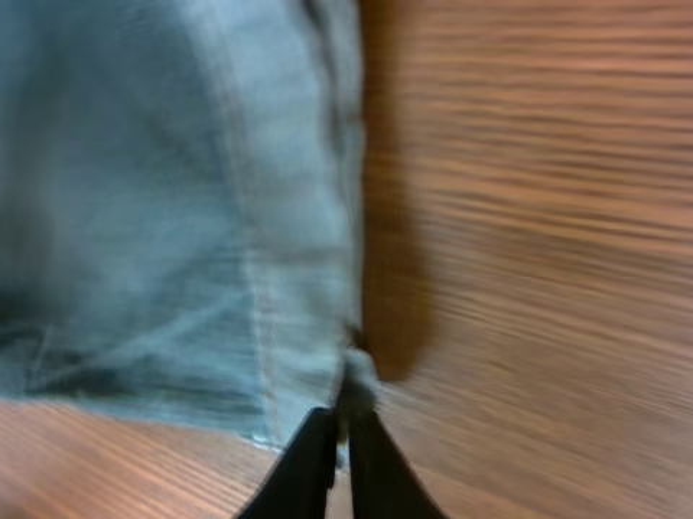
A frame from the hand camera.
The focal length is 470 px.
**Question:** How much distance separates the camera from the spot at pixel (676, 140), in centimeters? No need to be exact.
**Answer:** Roughly 9 cm.

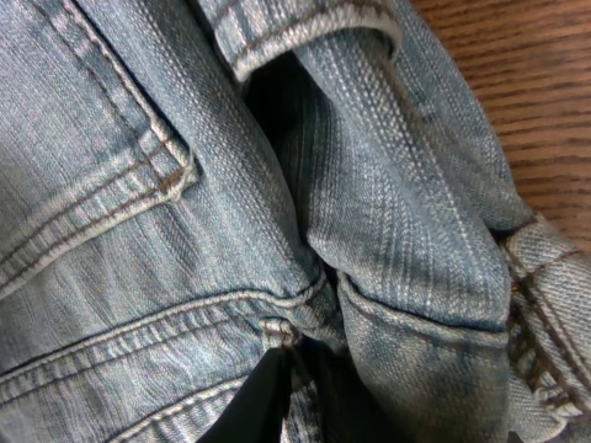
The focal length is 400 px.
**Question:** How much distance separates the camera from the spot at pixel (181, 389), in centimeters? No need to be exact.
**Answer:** Roughly 12 cm.

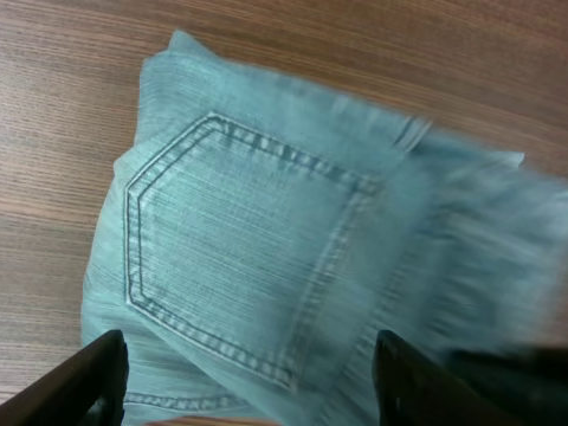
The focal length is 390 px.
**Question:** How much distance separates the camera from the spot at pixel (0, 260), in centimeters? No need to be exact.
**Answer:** Roughly 24 cm.

